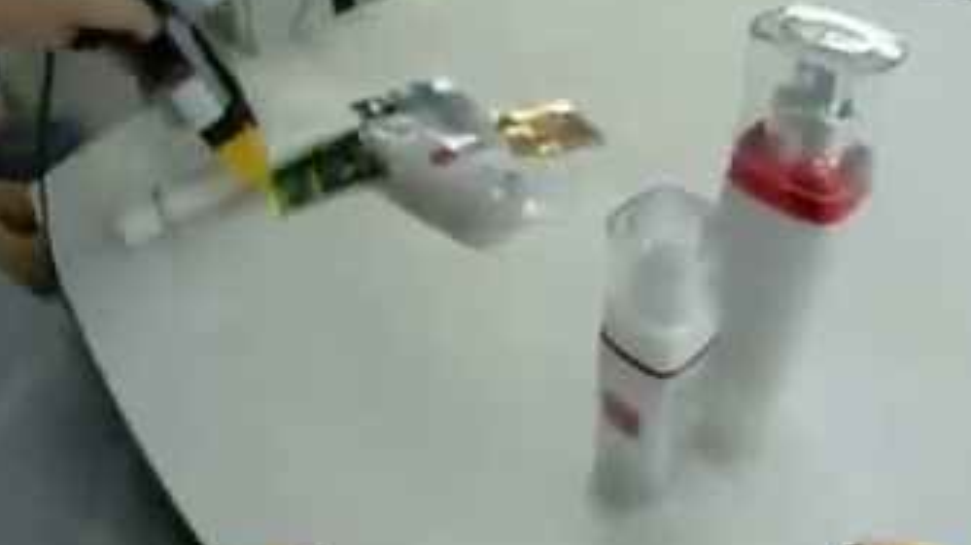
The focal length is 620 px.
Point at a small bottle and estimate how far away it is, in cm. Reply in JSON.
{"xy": [660, 292], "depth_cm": 16.3}
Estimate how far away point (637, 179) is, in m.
0.387
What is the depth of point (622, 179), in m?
0.387
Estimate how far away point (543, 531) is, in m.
0.222
